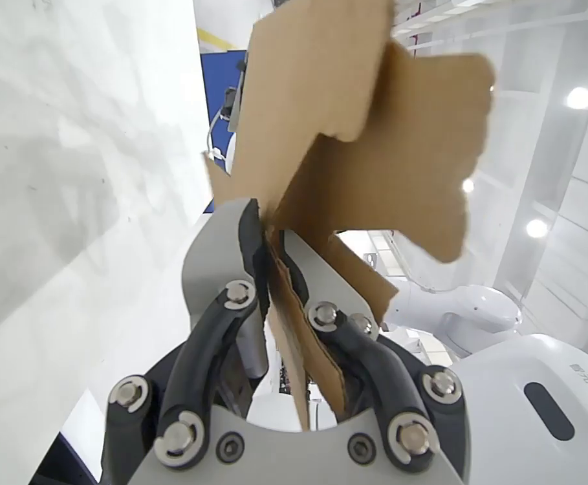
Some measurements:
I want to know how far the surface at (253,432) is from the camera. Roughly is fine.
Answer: 62 mm
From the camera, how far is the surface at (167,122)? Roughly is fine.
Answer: 426 mm
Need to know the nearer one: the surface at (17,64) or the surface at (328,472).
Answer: the surface at (328,472)
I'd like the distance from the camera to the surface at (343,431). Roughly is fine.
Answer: 63 mm
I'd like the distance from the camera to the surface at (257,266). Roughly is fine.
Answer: 110 mm
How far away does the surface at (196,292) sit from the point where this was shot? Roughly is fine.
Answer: 94 mm
